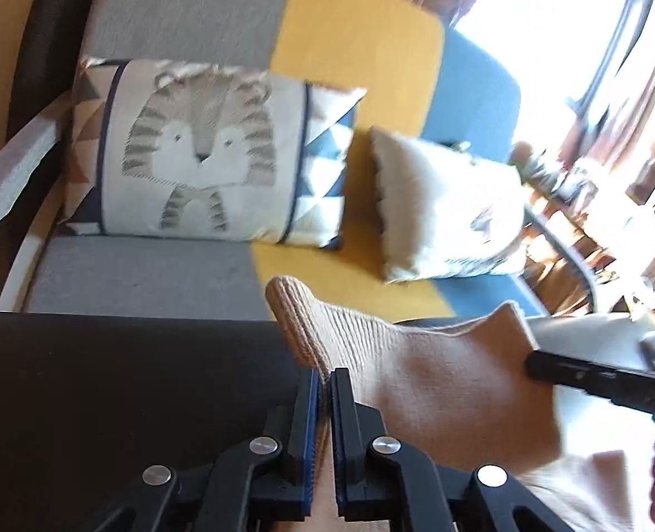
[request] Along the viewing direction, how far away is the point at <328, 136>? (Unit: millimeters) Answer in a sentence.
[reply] The distance from the camera to the point at <328, 136> is 568 millimeters.
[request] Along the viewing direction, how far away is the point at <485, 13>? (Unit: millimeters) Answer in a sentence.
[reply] The distance from the camera to the point at <485, 13> is 871 millimeters.
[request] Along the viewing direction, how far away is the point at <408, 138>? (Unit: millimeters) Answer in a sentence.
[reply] The distance from the camera to the point at <408, 138> is 673 millimeters.
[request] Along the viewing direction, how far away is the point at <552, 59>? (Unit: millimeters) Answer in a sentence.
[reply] The distance from the camera to the point at <552, 59> is 1062 millimeters.
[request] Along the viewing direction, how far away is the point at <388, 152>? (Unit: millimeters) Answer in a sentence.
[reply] The distance from the camera to the point at <388, 152> is 661 millimeters.
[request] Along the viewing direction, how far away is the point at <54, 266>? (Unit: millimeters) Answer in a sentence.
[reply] The distance from the camera to the point at <54, 266> is 410 millimeters.
